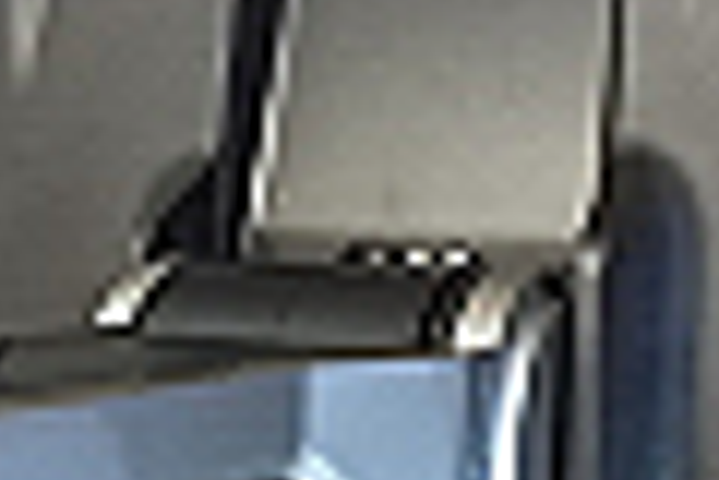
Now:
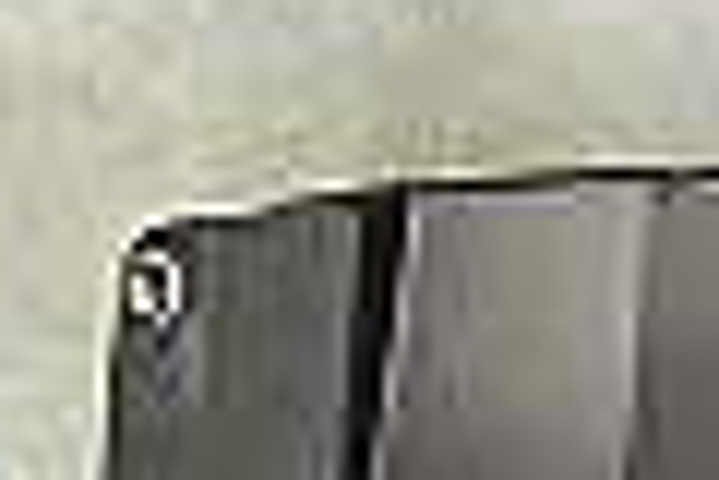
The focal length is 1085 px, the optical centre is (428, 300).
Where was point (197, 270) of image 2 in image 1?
out of view
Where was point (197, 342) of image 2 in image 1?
out of view
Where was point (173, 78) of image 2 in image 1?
out of view
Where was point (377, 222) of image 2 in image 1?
out of view
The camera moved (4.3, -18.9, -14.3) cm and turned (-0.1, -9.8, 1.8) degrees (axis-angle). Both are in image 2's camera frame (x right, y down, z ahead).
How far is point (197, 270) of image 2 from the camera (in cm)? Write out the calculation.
In image 1: out of view, so can't triangulate
Depth ≈ 75.3 cm
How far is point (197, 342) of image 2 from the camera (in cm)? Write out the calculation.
In image 1: out of view, so can't triangulate
Depth ≈ 75.2 cm
